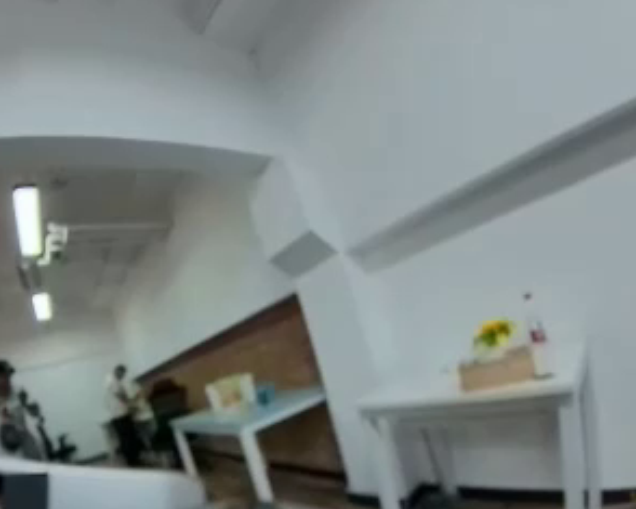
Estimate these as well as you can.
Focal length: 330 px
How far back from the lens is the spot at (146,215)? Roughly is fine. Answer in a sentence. The camera sees the spot at (146,215) at a depth of 3.5 meters.
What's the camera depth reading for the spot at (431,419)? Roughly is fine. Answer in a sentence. The distance between the lens and the spot at (431,419) is 1.0 meters.
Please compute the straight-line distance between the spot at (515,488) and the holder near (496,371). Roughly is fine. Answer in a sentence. distance from the spot at (515,488) to the holder near (496,371) is roughly 0.9 meters
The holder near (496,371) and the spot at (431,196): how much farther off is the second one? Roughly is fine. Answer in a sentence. Compared with the holder near (496,371), the spot at (431,196) is farther from the lens by 0.6 meters.
